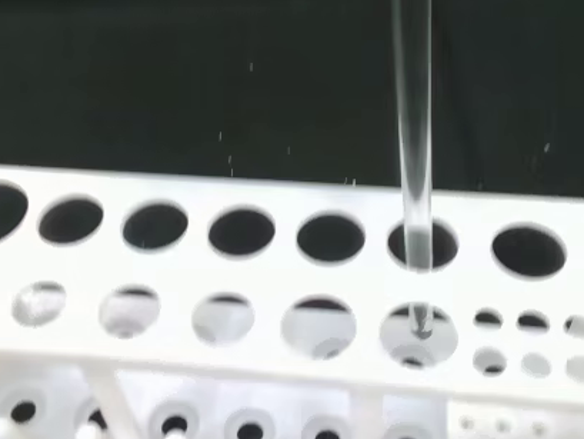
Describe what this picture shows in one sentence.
A clear, narrow tube-like object reaches down into a white rack with rows of round holes, against a dark background.
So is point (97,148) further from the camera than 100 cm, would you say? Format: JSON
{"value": false}
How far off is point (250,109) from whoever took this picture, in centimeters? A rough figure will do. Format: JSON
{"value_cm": 44}
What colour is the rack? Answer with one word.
White
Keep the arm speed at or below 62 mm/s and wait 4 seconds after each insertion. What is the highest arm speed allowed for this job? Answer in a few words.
62 mm/s
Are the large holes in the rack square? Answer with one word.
No
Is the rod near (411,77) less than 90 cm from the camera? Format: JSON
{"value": true}
